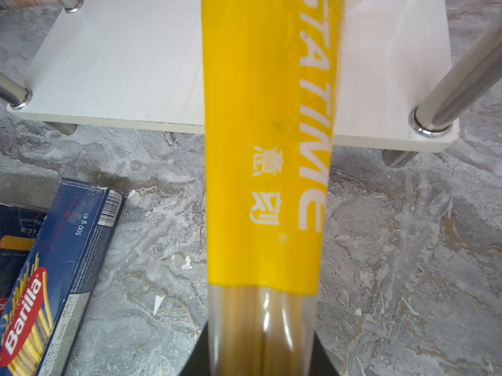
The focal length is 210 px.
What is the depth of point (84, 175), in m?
0.30
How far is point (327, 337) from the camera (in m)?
0.20
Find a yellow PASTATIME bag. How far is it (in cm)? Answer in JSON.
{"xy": [271, 42], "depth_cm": 8.3}
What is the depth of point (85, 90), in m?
0.26
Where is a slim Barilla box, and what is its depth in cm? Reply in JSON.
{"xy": [37, 328], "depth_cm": 20.6}
